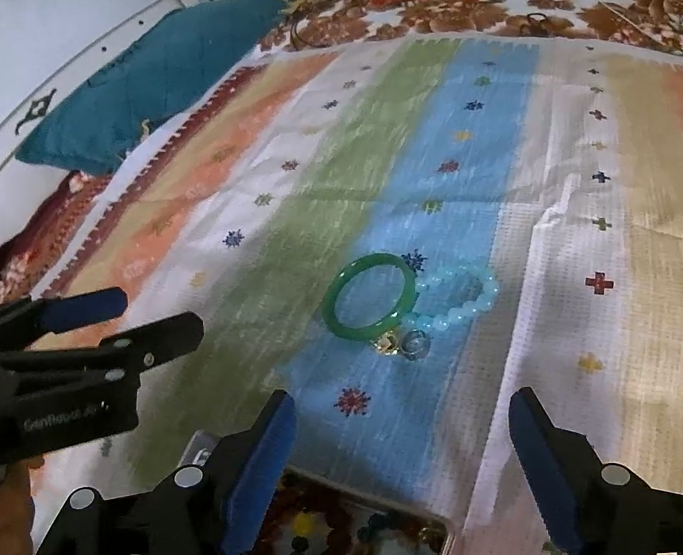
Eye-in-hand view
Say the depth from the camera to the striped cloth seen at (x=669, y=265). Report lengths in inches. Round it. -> 8 inches
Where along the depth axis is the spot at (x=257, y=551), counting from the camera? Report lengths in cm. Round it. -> 20 centimeters
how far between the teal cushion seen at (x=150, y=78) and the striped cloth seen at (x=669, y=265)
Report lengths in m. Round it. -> 0.89 meters
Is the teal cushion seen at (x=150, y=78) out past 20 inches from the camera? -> Yes
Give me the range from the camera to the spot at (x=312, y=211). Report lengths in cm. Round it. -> 38 centimeters
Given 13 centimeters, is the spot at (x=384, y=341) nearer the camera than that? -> No
